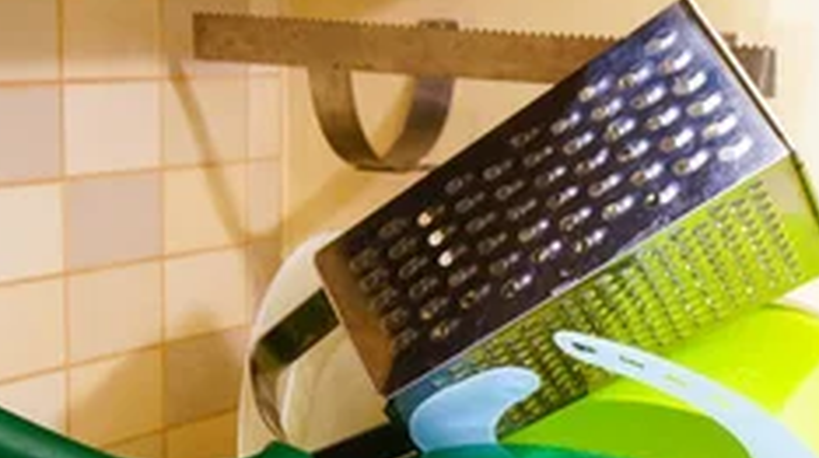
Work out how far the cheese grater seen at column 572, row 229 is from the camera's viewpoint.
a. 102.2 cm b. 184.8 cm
a

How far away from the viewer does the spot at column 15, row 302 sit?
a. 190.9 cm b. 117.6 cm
b

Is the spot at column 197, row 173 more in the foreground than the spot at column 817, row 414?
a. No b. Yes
a

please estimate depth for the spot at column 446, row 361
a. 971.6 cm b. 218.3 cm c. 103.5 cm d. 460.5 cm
c

